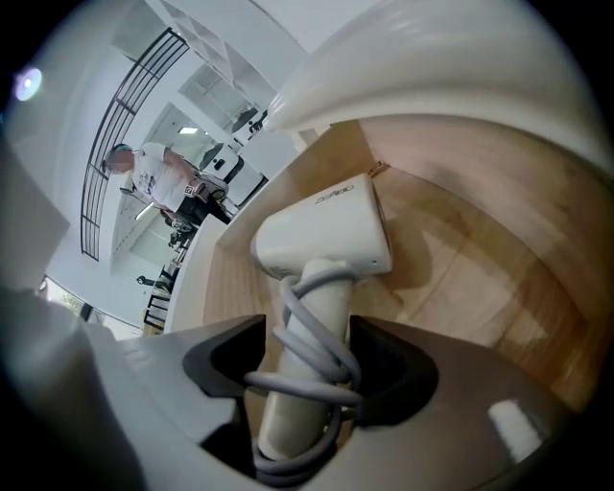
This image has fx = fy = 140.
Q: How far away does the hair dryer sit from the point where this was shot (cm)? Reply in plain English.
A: Maybe 8.9 cm.
